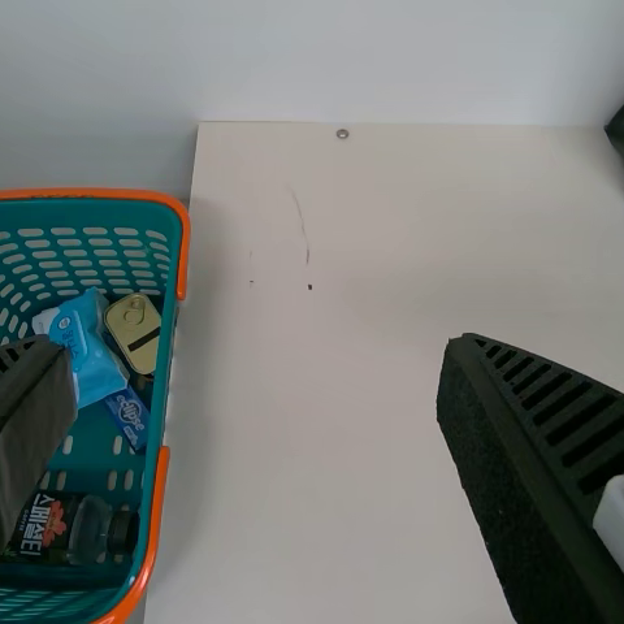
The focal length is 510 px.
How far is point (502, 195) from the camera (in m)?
0.551
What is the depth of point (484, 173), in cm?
56.5
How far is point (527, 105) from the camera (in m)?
0.576
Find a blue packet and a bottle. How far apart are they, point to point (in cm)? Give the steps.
Blue packet: at (73, 324), depth ≈ 56.8 cm
Bottle: at (64, 527), depth ≈ 46.0 cm
Gap in the image plane ≈ 18.5 cm
Depth gap = 56.8 - 46.0 = 10.8 cm
Total distance = sqrt(gap in the image plane^2 + depth gap^2) = sqrt(18.5^2 + 10.8^2) = 21.4 cm
